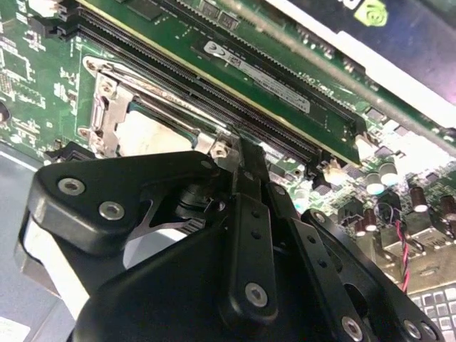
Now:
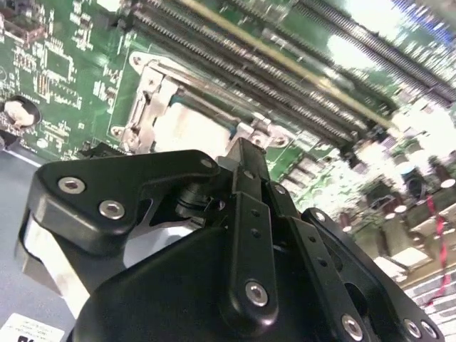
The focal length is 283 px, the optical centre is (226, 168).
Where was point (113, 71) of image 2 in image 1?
[70, 74]
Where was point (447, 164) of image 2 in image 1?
[423, 185]
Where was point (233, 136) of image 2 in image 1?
[195, 145]
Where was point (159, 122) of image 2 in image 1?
[121, 128]
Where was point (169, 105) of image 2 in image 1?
[127, 112]
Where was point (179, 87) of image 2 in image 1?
[134, 94]
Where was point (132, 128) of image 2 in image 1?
[95, 131]
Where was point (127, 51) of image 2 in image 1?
[80, 54]
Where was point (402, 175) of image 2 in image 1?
[374, 195]
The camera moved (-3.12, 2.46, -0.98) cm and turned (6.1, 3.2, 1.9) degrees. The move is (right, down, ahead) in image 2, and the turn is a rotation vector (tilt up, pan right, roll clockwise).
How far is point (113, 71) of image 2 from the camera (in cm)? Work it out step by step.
In image 1: (70, 74)
Lens distortion: small
Without the rotation = (70, 74) rotated by (-6.1, -3.2, -1.9) degrees = (51, 109)
Shift in x = 51 - 113 = -62 px
Pixels from centre = 51 - 226 = -175 px
Depth = (focal length * move right - pixels from centre * move ahead) / shift = (283 * (-3.12) - (-175) * (-0.98)) / (-62) = (-882.96 - 171.5) / (-62) = -1054.46 / (-62) = 17.0 cm
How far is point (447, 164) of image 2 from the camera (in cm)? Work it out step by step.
In image 1: (423, 185)
Lens distortion: small
Without the rotation = (423, 185) rotated by (-6.1, -3.2, -1.9) degrees = (403, 208)
Shift in x = 403 - 447 = -44 px
Pixels from centre = 403 - 226 = 177 px
Depth = (focal length * move right - pixels from centre * move ahead) / shift = (283 * (-3.12) - 177 * (-0.98)) / (-44) = (-882.96 - (-173.46)) / (-44) = -709.5 / (-44) = 16.1 cm
